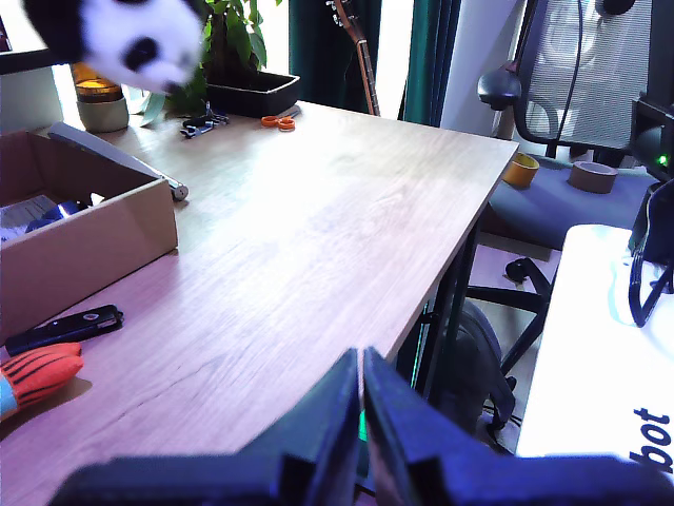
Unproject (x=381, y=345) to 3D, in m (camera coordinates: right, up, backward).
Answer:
(0.023, -0.059, -0.336)

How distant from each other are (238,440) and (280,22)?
0.99 metres

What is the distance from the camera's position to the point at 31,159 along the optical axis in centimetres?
49.3

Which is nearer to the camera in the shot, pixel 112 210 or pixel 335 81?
pixel 112 210

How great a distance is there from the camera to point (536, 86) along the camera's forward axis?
123.4 cm

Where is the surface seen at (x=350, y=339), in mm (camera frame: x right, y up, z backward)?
(1, -56, -339)

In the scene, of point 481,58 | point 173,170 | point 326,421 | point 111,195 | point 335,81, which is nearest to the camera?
point 326,421

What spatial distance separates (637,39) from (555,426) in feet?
3.70

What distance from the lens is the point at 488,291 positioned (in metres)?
1.38

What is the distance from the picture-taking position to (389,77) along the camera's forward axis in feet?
4.73

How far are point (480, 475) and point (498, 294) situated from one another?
1387 mm

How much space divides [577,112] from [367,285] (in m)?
1.08

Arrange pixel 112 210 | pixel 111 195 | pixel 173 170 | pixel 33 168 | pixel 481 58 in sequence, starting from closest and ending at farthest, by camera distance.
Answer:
1. pixel 112 210
2. pixel 111 195
3. pixel 33 168
4. pixel 173 170
5. pixel 481 58

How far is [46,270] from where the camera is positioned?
32.9 centimetres

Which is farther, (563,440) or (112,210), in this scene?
(112,210)

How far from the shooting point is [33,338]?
317 millimetres

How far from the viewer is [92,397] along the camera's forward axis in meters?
0.29

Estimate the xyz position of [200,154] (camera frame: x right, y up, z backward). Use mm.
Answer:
(-193, 140, -622)

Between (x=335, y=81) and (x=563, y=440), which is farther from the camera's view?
(x=335, y=81)

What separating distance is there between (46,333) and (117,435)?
10.3 centimetres

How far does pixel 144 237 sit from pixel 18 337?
11.5 centimetres

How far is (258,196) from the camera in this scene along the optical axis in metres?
0.53

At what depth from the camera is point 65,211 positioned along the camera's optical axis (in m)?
0.41
